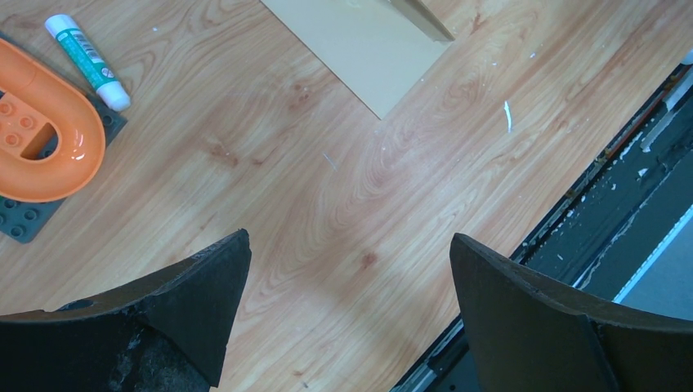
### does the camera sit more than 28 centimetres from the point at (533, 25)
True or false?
true

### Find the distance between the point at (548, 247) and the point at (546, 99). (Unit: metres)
0.16 metres

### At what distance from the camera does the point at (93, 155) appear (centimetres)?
27 centimetres

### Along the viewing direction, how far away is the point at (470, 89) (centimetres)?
36 centimetres

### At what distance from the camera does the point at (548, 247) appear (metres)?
0.39 metres

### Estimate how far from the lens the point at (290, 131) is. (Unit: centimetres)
33 centimetres

